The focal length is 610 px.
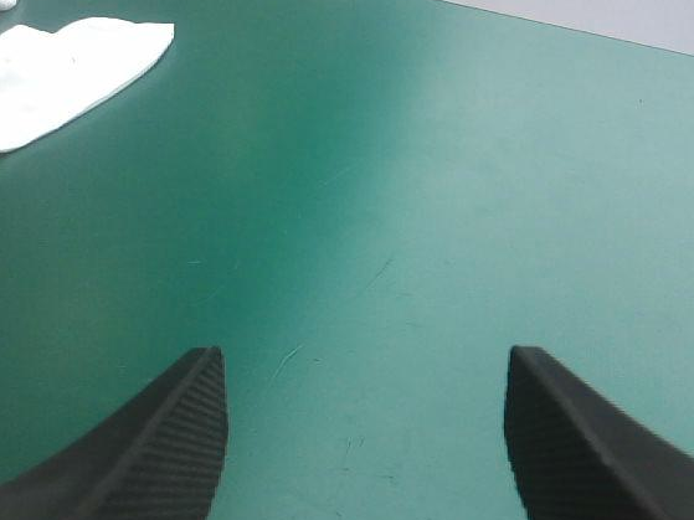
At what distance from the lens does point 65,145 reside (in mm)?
424

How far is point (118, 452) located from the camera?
83 millimetres

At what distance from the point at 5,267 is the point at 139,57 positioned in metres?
0.23

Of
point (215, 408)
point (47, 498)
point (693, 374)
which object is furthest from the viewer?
point (693, 374)

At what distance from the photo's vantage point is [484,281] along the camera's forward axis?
0.37 metres

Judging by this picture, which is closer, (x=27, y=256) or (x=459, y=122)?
(x=27, y=256)

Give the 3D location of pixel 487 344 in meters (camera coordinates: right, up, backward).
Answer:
(0.076, -0.046, -0.336)

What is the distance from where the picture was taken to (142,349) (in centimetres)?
31.8

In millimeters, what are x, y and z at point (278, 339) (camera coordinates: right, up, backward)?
(-36, -42, -328)

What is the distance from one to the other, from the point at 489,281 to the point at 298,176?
149 mm

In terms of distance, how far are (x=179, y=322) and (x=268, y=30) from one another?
34.5cm

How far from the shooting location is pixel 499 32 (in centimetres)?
60.8

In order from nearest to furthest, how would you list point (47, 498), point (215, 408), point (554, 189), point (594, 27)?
point (47, 498) < point (215, 408) < point (554, 189) < point (594, 27)

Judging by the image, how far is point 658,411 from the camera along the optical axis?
316 mm

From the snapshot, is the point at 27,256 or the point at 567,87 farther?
the point at 567,87

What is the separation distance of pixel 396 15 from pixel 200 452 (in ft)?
1.93

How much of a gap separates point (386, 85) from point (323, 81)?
54 millimetres

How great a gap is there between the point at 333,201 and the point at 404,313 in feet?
0.33

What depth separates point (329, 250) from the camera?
1.235 feet

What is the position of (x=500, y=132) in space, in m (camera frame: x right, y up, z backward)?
(0.122, 0.102, -0.481)

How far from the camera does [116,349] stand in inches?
12.45

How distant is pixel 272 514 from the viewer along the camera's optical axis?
0.879 ft

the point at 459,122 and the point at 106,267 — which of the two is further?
the point at 459,122
